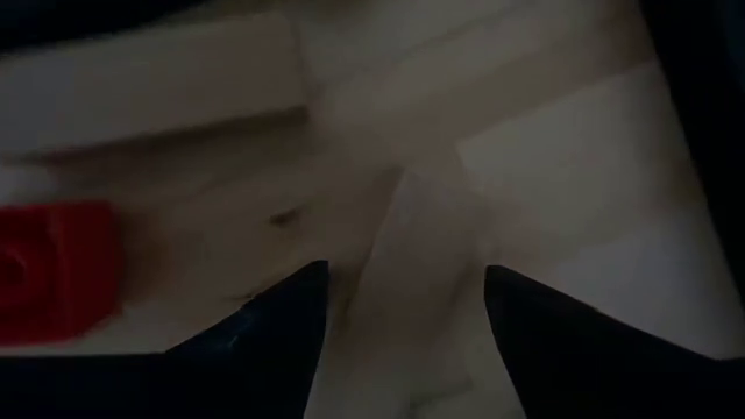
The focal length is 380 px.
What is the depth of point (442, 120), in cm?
11.3
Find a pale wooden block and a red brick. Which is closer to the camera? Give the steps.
Pale wooden block: pixel (425, 249), depth ~ 11.5 cm
Red brick: pixel (52, 270), depth ~ 8.6 cm
Compare the depths: 8.6 < 11.5
Closer to the camera: red brick
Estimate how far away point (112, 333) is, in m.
0.109
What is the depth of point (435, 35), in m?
0.112
